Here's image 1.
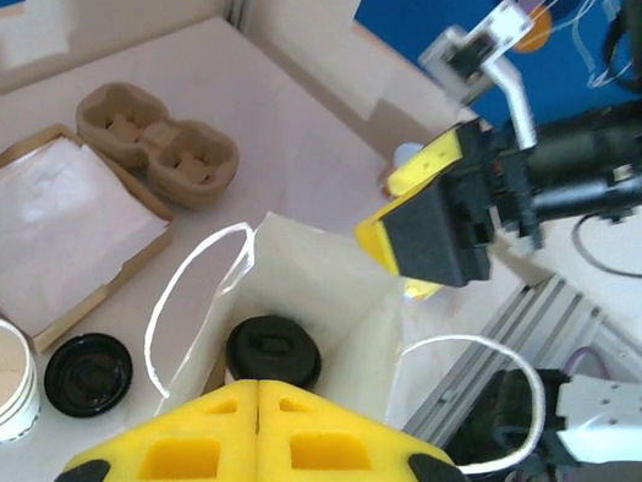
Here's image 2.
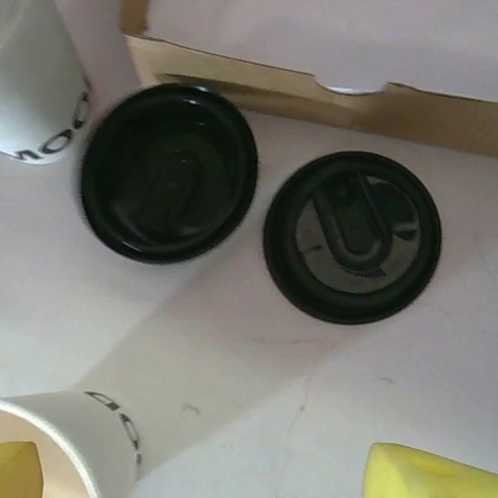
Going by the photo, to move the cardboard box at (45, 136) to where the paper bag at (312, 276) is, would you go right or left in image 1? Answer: right
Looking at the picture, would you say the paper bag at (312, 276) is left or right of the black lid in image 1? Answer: right
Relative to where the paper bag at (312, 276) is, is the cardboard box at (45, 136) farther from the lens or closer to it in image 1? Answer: farther
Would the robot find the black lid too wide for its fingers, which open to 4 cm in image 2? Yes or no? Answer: yes
